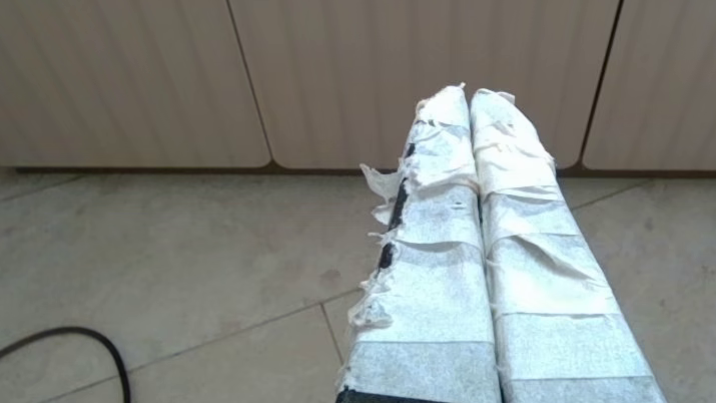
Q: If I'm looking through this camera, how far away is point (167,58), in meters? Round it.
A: 0.79 meters
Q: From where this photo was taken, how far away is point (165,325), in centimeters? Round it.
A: 87 centimeters
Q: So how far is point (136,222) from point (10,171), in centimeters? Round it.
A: 25 centimeters
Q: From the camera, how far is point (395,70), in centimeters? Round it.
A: 78 centimeters
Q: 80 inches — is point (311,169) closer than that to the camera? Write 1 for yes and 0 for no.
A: 1
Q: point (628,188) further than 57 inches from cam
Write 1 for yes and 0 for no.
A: 0
